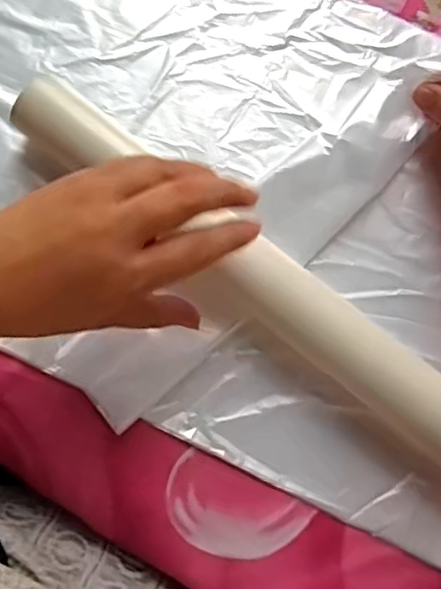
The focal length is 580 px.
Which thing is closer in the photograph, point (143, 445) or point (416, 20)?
point (143, 445)

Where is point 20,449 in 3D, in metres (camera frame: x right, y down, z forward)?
(-0.115, 0.087, 0.345)

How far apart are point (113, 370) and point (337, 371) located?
12.7cm

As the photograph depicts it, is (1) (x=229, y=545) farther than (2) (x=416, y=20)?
No

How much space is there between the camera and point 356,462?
353 millimetres

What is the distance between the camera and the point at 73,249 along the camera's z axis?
0.236m

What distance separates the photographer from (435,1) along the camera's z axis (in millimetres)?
383

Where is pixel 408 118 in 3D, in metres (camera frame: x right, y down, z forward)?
(0.117, -0.110, 0.352)

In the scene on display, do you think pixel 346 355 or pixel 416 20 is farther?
pixel 416 20

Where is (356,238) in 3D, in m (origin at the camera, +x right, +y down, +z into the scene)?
(0.084, -0.036, 0.361)

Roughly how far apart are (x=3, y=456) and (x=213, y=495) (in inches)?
4.82

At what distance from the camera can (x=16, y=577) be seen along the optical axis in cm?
30.6

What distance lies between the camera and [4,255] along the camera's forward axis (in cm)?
24.0

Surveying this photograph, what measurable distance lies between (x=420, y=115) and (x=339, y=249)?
0.328 feet

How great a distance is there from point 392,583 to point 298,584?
0.052m

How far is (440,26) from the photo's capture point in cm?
38.1

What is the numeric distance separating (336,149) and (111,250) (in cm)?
17.3

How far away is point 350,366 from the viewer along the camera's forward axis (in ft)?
1.113

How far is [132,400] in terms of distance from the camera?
336 mm

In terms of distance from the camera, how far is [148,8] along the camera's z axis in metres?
0.365

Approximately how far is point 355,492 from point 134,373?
0.143 meters
